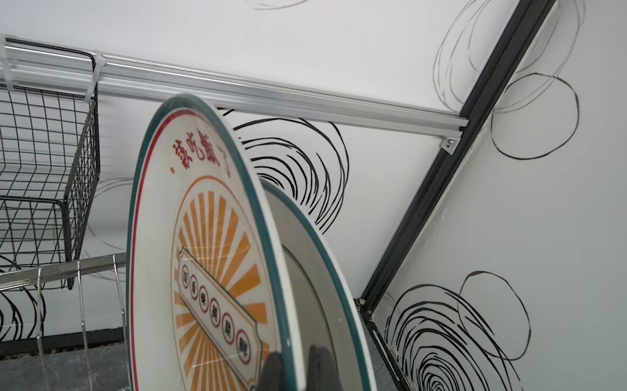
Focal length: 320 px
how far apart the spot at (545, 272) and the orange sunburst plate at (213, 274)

The distance is about 46.9 cm.

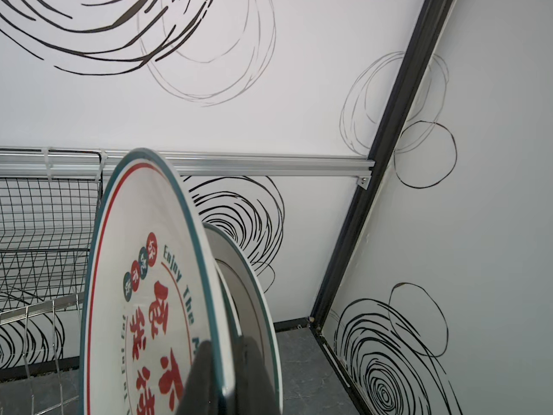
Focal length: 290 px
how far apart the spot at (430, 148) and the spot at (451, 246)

The distance is about 15.8 cm.

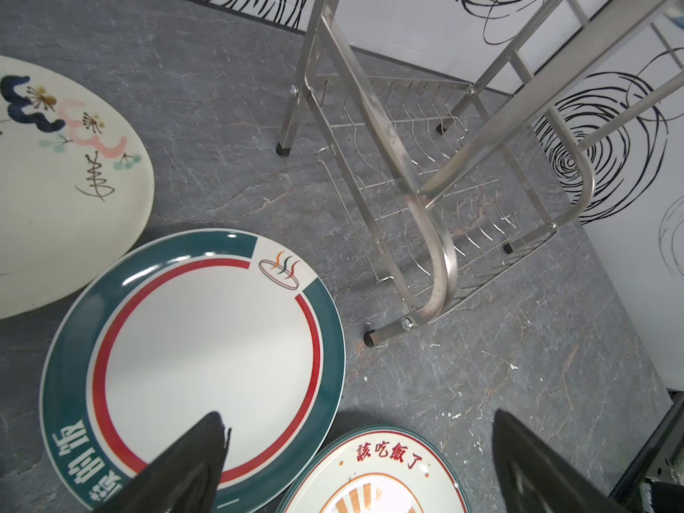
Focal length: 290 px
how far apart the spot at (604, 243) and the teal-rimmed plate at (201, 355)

The distance is about 83.2 cm.

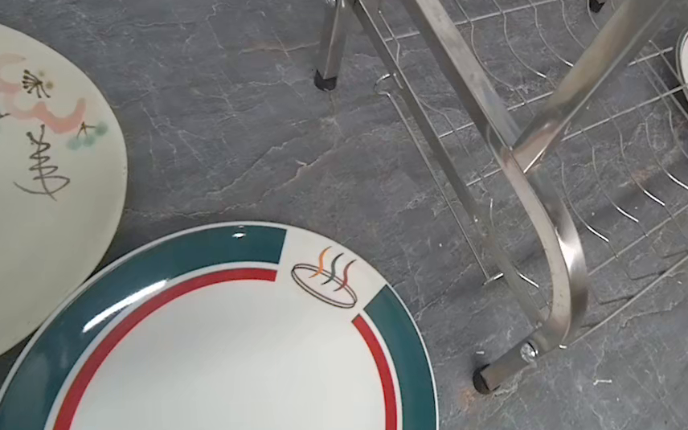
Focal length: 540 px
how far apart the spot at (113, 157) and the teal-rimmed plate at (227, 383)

The distance is about 13.3 cm.

